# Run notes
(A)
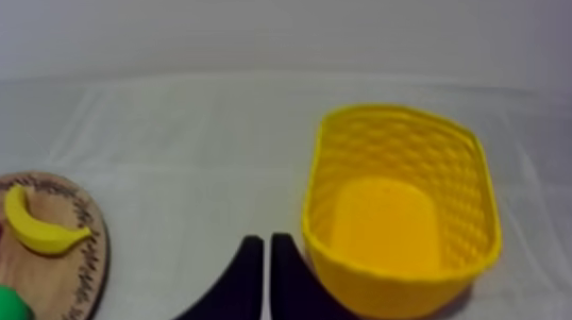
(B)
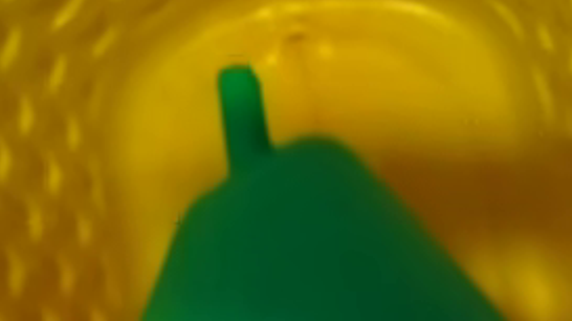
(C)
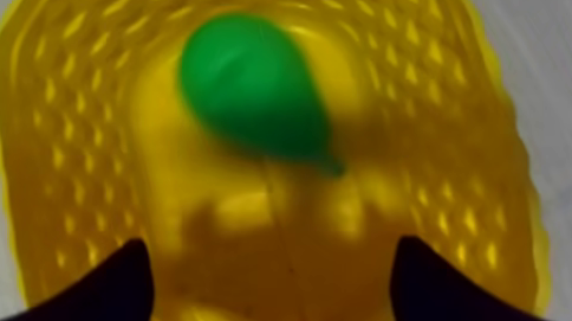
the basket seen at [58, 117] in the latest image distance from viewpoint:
181 mm
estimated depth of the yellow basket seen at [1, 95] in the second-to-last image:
200 mm
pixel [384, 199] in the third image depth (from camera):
238 mm
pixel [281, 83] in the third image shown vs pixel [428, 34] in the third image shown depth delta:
49 mm
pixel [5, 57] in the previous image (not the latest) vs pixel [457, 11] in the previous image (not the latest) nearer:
pixel [5, 57] in the previous image (not the latest)
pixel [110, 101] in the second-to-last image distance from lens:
248 mm
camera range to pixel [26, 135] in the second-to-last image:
210 mm
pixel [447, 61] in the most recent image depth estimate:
178 mm
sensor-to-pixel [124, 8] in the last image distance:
198 mm
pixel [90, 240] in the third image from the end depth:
409 mm
